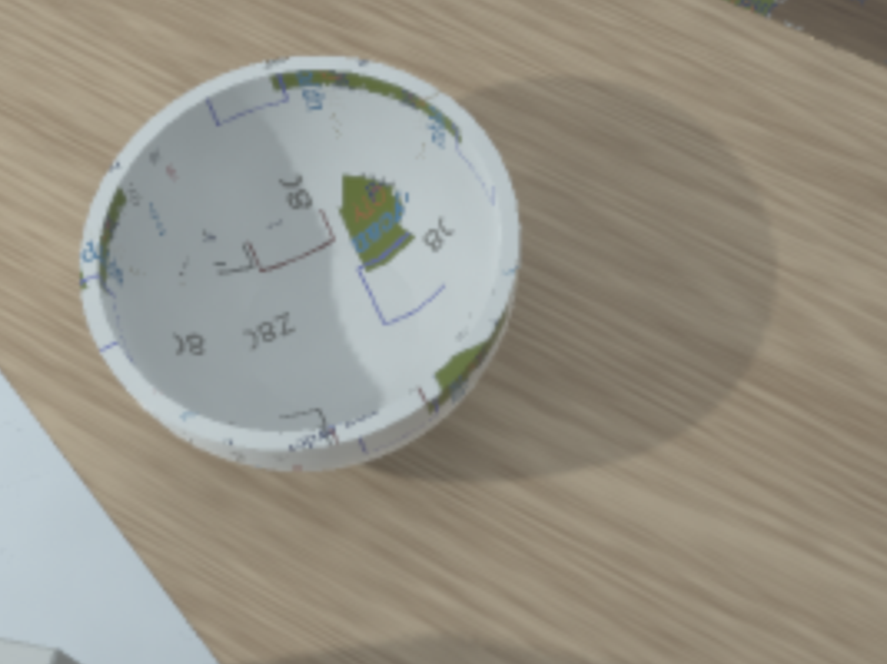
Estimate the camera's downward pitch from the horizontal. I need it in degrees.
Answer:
66
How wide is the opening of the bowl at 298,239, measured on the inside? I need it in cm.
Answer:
11
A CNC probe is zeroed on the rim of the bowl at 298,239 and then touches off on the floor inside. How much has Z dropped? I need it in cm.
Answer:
6
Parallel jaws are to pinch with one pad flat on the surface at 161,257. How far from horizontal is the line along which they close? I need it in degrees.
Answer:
26
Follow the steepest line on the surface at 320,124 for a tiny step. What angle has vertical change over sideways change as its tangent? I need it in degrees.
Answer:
73
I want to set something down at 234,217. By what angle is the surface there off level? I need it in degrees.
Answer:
52
